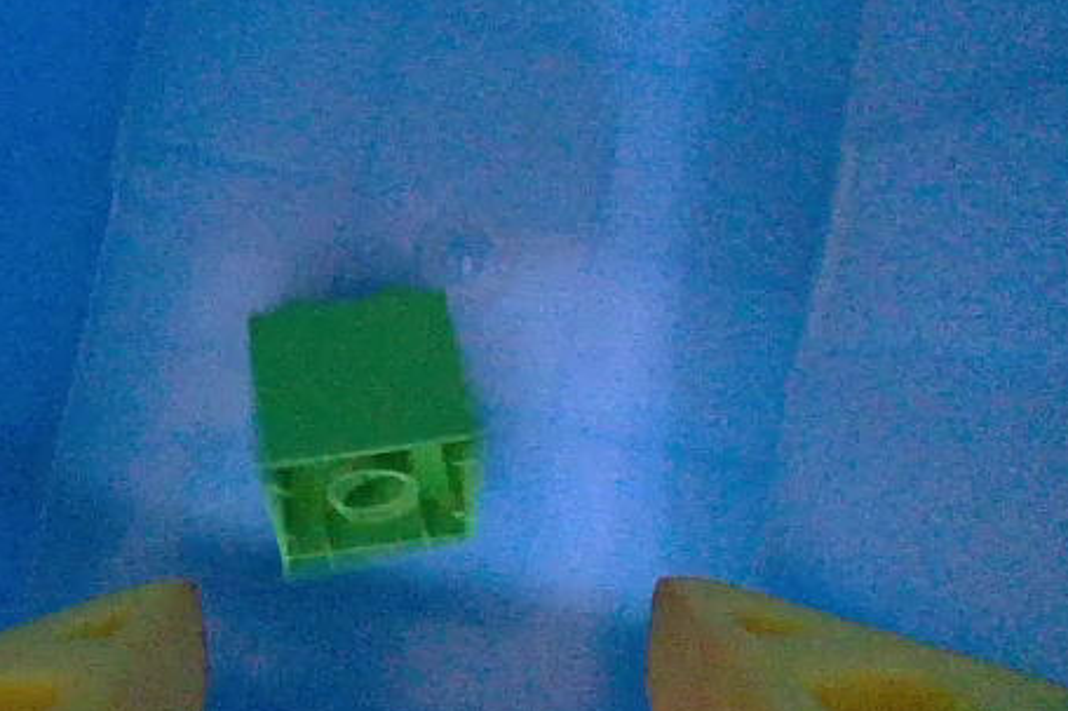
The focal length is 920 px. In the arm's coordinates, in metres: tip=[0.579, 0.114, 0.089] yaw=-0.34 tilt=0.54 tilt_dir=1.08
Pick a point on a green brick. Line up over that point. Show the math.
Green brick: at (369, 432)
Spot straight below the gripper: (394, 528)
Error right in the picture ≈ -0.005 m
Error up in the picture ≈ 0.016 m
Picture right, in the arm's axes = (cos(yaw), sin(yaw)) = (cos(-0.34), sin(-0.34)) = (0.943, -0.333)
Picture up, in the arm's axes = (-sin(yaw), cos(yaw)) = (0.333, 0.943)
Move = error right * picture right + error up * picture up = -0.005 * (0.943, -0.333) + 0.016 * (0.333, 0.943) = (0.001, 0.017) m
Goal = tip + move = (0.579, 0.114) + (0.001, 0.017) = (0.580, 0.131) m
Length of the move = sqrt(0.001^2 + 0.017^2) = 0.017 m
Lined up before the move (within 0.02 m)? 0.017 < 0.02, so yes
